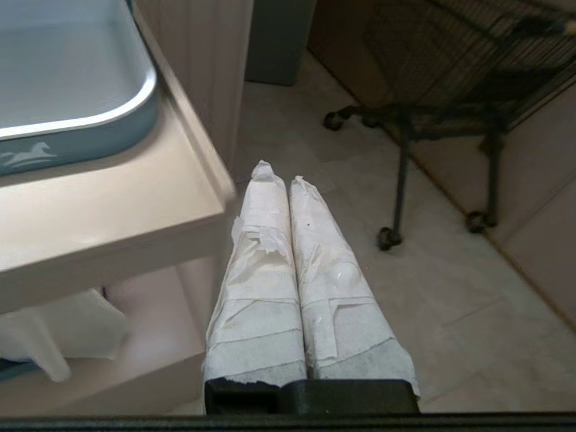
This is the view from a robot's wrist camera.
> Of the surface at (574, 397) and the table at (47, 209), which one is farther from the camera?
The surface at (574, 397)
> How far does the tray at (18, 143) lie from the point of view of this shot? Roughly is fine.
Approx. 0.4 metres
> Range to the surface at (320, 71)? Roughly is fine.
Approx. 2.3 metres
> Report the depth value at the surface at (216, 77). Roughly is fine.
Approx. 1.1 metres
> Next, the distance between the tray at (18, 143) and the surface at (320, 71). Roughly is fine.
Approx. 2.2 metres
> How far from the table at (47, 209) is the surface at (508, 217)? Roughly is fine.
Approx. 1.7 metres
